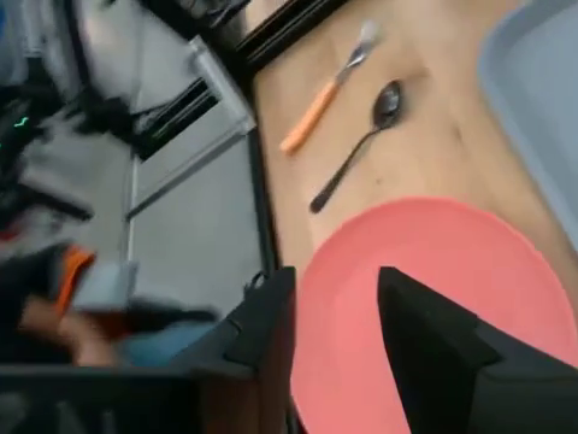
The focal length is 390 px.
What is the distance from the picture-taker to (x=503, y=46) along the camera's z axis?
35.7 cm

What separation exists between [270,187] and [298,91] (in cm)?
14.6

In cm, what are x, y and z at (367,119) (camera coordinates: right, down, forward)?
(9.3, -11.3, 45.5)

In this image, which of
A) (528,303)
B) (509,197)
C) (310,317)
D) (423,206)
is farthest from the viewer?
(310,317)

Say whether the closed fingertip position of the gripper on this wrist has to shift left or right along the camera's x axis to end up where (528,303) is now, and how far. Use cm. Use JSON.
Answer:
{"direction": "right", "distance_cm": 16.9}

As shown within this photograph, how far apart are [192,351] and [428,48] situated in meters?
0.46

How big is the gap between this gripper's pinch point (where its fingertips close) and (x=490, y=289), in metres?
0.26

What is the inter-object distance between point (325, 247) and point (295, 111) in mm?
222

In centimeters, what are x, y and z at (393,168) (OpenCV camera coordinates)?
(11.1, -5.2, 41.2)

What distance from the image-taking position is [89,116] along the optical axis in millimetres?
671

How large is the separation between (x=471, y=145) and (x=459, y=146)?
0.01 meters

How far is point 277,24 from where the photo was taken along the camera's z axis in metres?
0.61

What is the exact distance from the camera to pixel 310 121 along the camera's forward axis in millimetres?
506

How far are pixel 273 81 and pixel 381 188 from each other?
285mm

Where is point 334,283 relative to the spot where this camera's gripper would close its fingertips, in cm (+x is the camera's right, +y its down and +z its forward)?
(3.4, 5.2, 30.2)

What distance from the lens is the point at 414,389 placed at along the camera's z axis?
0.08 m

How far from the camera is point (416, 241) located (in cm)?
36.7

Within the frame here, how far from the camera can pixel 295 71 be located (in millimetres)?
573

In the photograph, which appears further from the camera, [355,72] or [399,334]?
[355,72]

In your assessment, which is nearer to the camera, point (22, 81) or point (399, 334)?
point (399, 334)

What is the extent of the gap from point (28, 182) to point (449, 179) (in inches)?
23.38

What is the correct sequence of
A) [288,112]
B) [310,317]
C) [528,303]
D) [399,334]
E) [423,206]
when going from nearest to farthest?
[399,334]
[528,303]
[423,206]
[310,317]
[288,112]

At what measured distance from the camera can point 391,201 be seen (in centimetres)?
39.3

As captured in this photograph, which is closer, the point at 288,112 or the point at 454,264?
the point at 454,264

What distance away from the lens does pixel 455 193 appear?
0.36 metres

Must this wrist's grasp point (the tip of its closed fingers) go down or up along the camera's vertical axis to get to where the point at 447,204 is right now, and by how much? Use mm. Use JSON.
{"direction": "up", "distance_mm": 30}

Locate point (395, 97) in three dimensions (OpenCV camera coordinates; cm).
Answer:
(11.8, -13.2, 42.8)
